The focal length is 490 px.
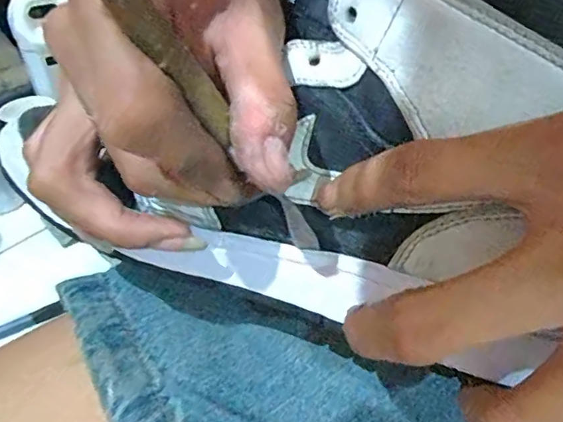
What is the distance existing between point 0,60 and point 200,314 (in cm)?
73.4

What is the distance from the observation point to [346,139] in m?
0.168

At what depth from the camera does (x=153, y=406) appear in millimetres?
197

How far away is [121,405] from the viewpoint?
0.642 ft

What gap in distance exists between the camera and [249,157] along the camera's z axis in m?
0.135

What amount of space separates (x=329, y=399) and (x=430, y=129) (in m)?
0.123

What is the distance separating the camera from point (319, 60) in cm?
17.8

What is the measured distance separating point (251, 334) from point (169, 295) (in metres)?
0.047

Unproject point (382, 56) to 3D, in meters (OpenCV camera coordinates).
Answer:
(0.032, -0.050, 0.156)

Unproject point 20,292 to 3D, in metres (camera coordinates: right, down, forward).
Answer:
(-0.260, 0.081, 0.505)

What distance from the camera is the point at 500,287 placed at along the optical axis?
0.109 metres

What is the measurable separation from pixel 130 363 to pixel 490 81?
173 millimetres

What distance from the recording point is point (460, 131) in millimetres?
139

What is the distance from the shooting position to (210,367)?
20.8 centimetres

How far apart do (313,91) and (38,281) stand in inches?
17.50

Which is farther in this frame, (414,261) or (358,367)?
(358,367)

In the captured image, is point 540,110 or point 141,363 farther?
point 141,363

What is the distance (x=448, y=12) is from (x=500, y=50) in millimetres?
19

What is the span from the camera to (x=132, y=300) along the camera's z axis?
236 mm

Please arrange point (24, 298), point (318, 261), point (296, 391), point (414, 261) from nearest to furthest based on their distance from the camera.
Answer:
point (414, 261) → point (318, 261) → point (296, 391) → point (24, 298)

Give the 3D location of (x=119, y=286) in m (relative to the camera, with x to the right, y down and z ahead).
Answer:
(-0.079, 0.037, 0.244)

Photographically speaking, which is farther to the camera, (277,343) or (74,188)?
(277,343)

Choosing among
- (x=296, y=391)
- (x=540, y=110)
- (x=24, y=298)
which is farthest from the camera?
(x=24, y=298)
